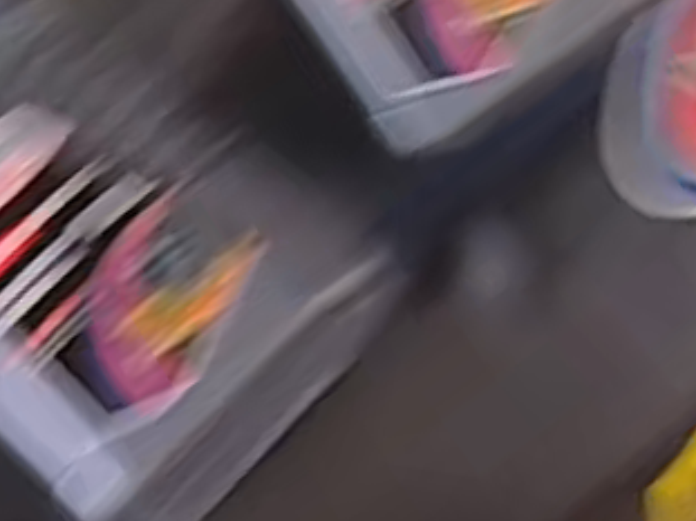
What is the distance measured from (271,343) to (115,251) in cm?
6.1

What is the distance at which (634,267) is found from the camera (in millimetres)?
511

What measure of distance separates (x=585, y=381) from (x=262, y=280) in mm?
157

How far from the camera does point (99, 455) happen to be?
0.41m

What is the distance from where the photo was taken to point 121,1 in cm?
57.8

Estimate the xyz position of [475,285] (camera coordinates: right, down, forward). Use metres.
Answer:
(0.049, 0.009, 0.502)

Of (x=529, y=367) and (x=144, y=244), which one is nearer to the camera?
(x=144, y=244)

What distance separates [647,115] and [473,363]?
4.88 inches

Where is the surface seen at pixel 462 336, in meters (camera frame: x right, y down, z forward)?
(0.044, 0.029, 0.505)

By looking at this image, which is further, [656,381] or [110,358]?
[656,381]

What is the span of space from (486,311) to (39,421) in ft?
0.58

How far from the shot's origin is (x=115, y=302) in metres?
0.43

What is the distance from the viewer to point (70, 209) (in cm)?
44.6

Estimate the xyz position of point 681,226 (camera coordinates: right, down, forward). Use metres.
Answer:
(0.132, -0.013, 0.516)

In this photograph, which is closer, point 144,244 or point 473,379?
point 144,244

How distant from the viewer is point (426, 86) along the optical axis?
0.46 m

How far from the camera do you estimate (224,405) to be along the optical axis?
418 mm

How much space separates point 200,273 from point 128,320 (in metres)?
0.03

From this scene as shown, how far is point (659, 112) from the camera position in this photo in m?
0.53

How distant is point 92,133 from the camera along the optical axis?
1.502 feet
